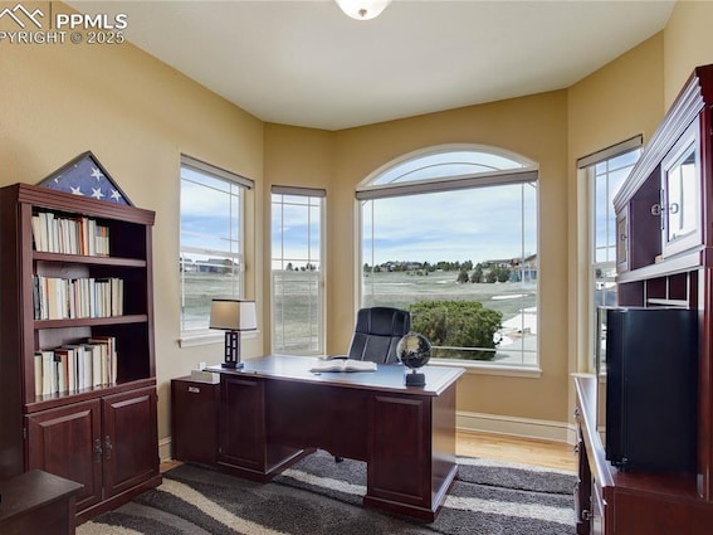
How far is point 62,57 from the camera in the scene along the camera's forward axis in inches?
108

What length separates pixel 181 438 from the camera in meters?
3.32

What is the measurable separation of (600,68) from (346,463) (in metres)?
3.55

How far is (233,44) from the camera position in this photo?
3.11 meters

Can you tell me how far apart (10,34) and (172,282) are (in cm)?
178

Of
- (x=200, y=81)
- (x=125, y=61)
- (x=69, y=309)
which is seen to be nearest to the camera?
(x=69, y=309)

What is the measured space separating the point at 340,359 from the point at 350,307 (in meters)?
1.38

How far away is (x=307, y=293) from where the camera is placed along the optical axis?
182 inches

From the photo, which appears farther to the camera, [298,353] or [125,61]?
[298,353]

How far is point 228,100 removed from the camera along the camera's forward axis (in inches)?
159

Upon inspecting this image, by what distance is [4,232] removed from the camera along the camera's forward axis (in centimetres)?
230

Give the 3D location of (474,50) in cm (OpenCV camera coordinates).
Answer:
(85, -154, 311)

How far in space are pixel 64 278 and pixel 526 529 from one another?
298 centimetres

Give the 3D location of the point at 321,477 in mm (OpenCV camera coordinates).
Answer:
(-236, 1427, 2995)

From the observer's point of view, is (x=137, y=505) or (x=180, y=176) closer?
(x=137, y=505)

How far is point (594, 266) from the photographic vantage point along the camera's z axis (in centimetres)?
348

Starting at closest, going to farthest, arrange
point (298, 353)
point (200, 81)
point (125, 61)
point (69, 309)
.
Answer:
point (69, 309) < point (125, 61) < point (200, 81) < point (298, 353)

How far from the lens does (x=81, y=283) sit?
2.63m

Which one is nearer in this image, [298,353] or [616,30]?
[616,30]

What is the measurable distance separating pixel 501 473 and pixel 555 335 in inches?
51.3

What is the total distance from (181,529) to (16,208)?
1854 mm

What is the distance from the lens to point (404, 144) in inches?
172

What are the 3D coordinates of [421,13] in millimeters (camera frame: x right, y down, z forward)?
(406, -1567, 2696)
